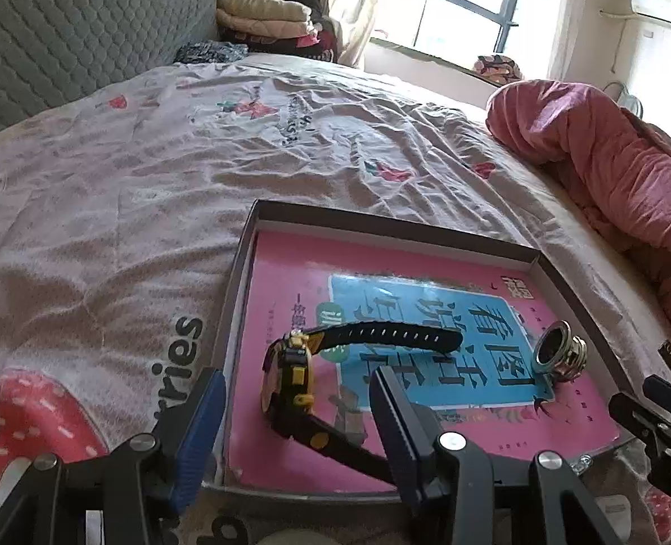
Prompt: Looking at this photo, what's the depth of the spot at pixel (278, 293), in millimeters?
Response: 233 millimeters or so.

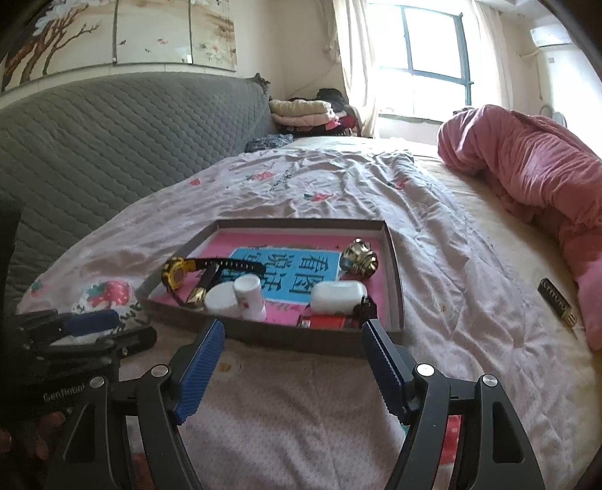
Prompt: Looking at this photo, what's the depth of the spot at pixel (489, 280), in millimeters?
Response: 249 millimeters or so.

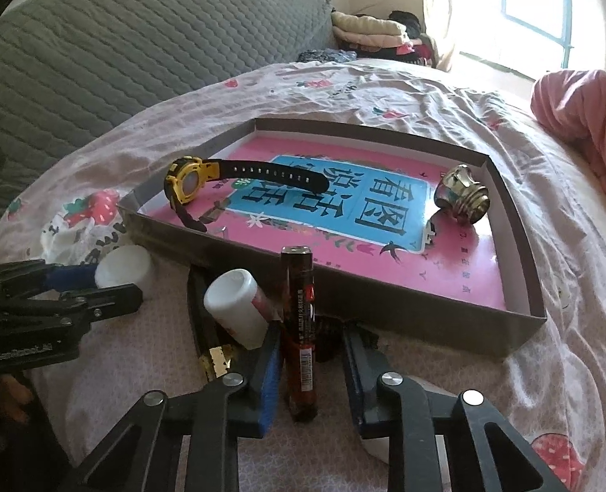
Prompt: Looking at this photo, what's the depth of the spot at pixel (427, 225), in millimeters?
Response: 189 millimeters or so.

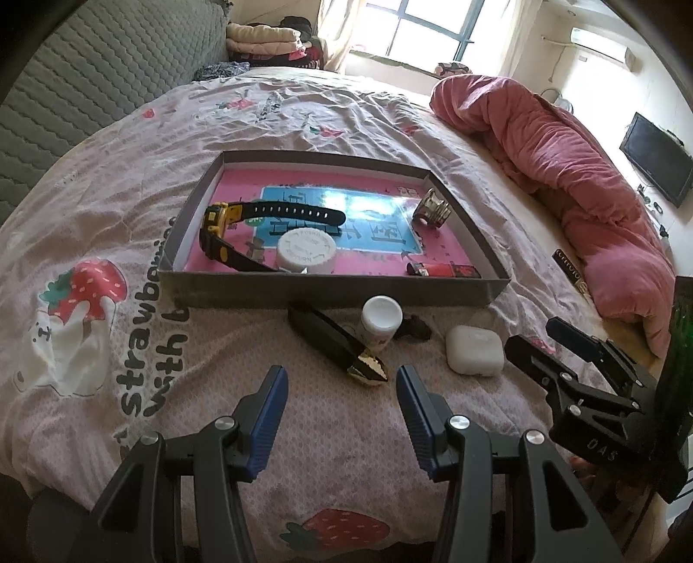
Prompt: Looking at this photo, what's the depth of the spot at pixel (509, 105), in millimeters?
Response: 534 millimeters or so.

